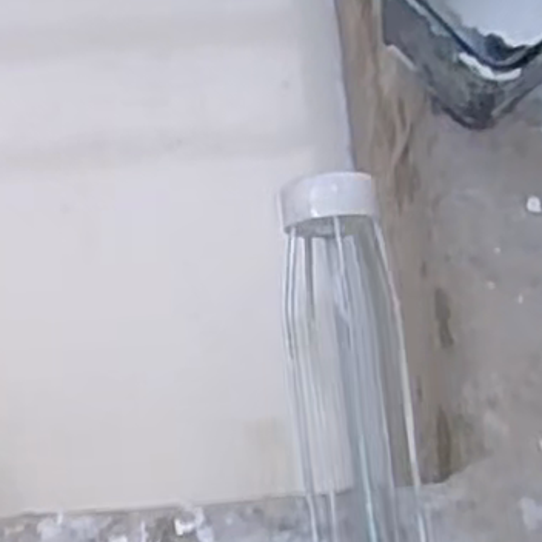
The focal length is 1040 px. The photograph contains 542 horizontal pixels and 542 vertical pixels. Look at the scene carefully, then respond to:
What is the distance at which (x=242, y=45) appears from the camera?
128.6 cm

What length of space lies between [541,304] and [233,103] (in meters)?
0.981

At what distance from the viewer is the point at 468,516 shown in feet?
1.285

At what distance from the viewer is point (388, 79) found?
21.59 inches

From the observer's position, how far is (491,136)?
44.0cm

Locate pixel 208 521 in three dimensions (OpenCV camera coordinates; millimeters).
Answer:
(-23, 93, 392)

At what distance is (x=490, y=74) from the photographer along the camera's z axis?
0.385 metres

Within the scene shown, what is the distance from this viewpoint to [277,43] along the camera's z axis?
1.284 m

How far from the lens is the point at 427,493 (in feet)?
1.306

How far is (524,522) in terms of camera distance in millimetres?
392

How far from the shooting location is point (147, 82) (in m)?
1.348

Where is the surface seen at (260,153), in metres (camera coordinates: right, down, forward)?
(-0.014, -0.160, 1.410)

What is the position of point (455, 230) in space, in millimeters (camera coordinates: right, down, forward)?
(76, -17, 436)

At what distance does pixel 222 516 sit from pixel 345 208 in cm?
12.4
